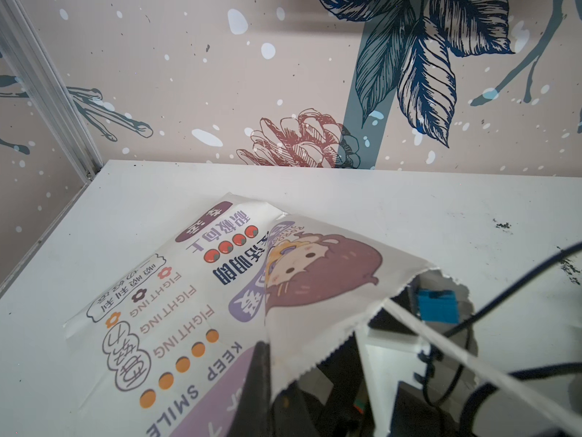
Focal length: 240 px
Q: So is the point at (x=552, y=187) further from the camera than 40 inches, would you say?
A: nope
Q: What distance separates the point at (x=8, y=205) from the camera (inches)? Leave out the unit.
A: 14
Q: What is the distance between the camera and the point at (x=402, y=15) (inches)? Leave out the unit.
A: 15
